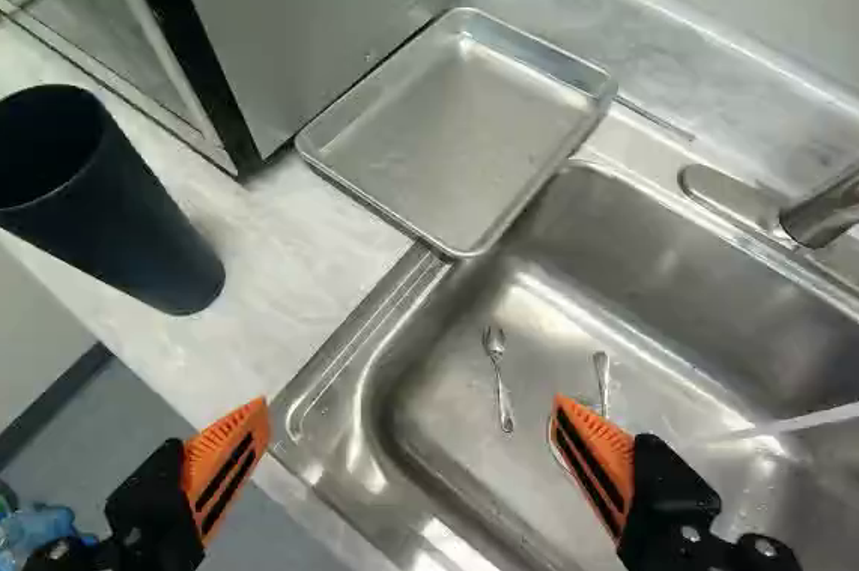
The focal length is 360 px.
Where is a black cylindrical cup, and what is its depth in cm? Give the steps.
Pixel: (44, 164)
Endpoints: (63, 260), (128, 140)
Apparent size = sqrt((128 - 63)^2 + (260 - 140)^2) = 136 px
Physical size ≈ 8.3 cm
Distance = focal length * physical size / apparent size = 360 * 8.3 / 136 = 22.0 cm
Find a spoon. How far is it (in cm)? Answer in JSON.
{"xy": [492, 337], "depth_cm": 54.7}
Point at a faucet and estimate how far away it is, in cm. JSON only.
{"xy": [801, 218], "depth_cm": 35.5}
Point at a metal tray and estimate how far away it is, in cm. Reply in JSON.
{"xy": [452, 134], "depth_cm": 41.7}
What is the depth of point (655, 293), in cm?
48.6
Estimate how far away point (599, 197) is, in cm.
43.7
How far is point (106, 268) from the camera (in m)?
0.236
